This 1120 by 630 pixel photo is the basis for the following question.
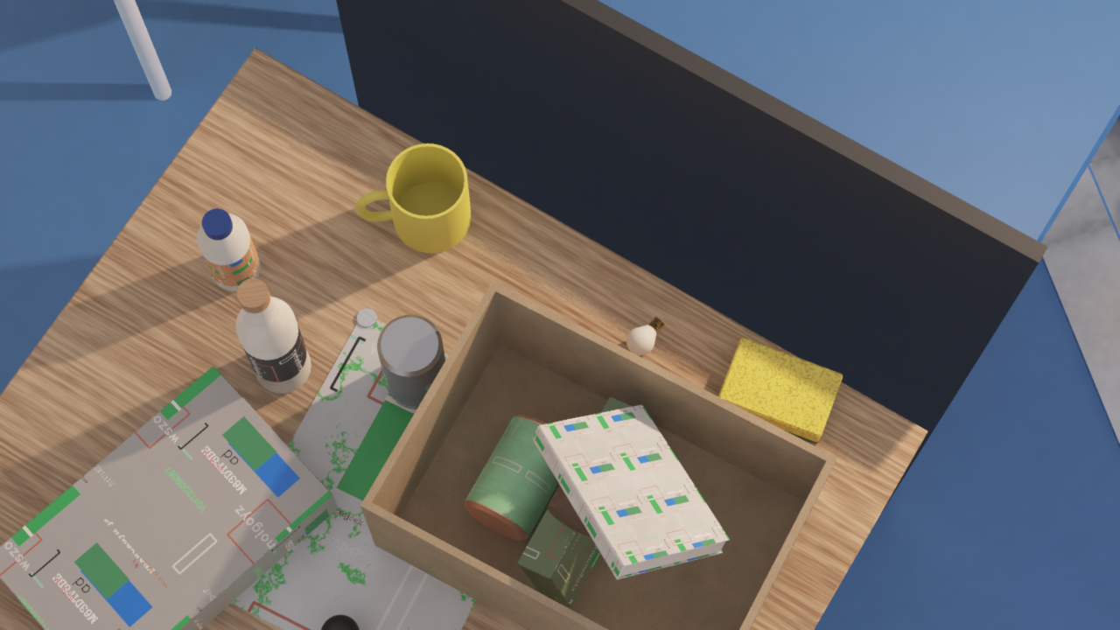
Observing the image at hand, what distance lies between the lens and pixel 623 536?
1.90 m

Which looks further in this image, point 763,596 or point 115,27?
point 115,27

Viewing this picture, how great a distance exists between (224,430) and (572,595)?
394 millimetres

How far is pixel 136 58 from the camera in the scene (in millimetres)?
3283

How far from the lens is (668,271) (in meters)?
2.66

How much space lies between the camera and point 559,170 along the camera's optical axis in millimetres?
2567

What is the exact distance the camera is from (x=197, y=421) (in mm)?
2107

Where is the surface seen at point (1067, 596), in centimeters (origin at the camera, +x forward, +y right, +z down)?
(300.0, 74.0, 41.1)

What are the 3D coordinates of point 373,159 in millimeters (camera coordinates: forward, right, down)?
(2268, -206, -171)

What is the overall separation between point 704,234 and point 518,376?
40.4 centimetres

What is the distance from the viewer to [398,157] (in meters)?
2.16

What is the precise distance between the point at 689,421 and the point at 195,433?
50.5 centimetres

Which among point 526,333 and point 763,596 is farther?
point 526,333

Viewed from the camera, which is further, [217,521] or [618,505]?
[217,521]

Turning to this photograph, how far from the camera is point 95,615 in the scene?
6.696 ft

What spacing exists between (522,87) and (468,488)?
0.52 m

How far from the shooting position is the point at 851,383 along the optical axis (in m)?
2.64
